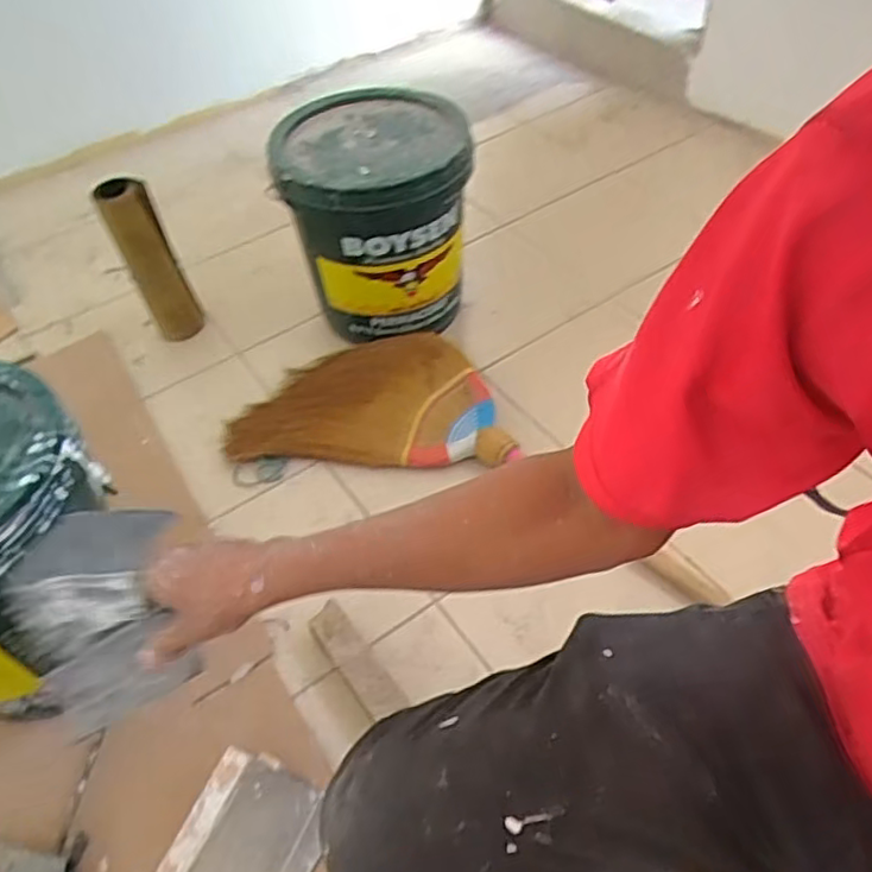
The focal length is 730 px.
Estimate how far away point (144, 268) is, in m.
1.25
